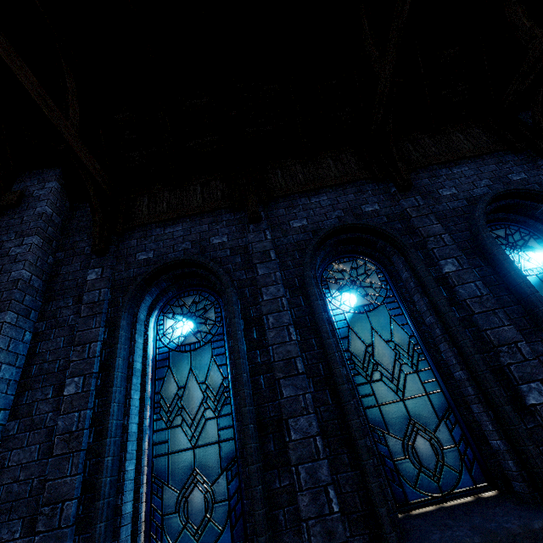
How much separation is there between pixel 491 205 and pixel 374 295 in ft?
9.08

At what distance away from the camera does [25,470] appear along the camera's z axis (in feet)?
11.4

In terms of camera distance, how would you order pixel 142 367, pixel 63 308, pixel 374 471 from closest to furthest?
1. pixel 374 471
2. pixel 142 367
3. pixel 63 308

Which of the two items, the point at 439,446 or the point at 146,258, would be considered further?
the point at 146,258

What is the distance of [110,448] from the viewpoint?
3.30 m

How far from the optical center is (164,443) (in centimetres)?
383

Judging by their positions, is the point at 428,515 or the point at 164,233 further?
the point at 164,233

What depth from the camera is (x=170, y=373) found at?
4.33 m

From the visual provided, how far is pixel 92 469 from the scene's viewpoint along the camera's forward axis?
3.41 m

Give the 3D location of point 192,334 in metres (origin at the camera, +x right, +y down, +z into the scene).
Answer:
(-1.36, 1.08, 4.65)

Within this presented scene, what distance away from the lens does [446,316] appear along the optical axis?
149 inches

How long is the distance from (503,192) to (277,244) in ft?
13.6

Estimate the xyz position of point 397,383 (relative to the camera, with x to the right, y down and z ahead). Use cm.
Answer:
(184, 164, 396)

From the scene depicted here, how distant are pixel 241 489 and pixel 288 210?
452cm

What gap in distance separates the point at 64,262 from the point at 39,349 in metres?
1.71

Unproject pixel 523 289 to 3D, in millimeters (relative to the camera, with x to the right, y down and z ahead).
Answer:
(3648, 265, 3938)

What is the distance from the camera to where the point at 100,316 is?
448 cm

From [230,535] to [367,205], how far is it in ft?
17.9

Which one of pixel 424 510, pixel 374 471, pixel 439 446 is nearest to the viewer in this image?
pixel 374 471

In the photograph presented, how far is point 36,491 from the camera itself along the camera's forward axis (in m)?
3.34

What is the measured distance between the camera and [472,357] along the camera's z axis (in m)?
3.47

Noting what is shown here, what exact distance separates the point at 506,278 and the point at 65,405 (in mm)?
6704

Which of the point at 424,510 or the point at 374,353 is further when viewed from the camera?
the point at 374,353
